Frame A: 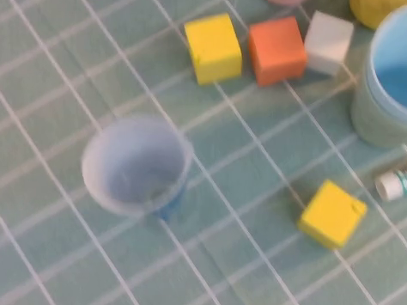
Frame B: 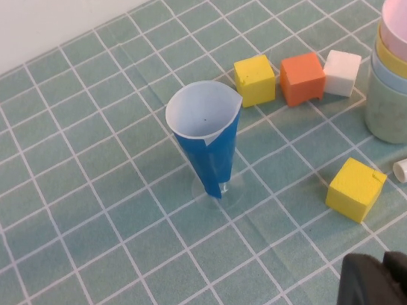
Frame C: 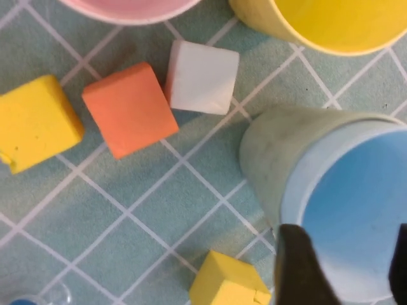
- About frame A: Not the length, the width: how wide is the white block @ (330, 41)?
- My estimate is 3.3cm.
